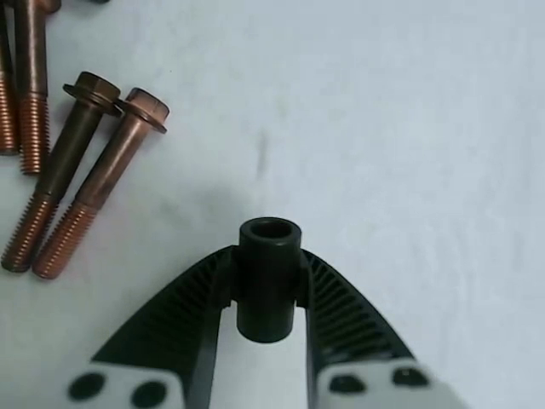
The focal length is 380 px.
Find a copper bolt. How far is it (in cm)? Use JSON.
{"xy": [146, 112], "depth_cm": 13.5}
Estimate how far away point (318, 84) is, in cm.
15.9
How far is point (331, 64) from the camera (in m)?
0.161
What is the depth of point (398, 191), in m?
0.158
